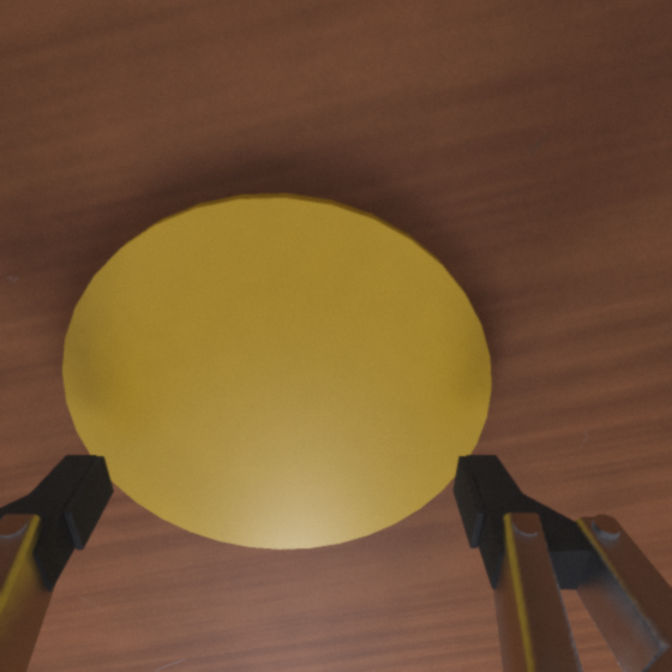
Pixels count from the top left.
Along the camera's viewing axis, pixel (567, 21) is 8.3 centimeters out.
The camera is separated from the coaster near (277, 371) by 11.0 centimeters.
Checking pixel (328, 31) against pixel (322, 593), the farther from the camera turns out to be pixel (322, 593).
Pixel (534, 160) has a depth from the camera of 9.4 centimeters.
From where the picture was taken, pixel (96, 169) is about 9.2 centimeters away.
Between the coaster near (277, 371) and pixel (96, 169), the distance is 5.5 centimeters.
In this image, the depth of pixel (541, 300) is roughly 10.8 centimeters.
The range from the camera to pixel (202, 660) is 17.3 centimeters.
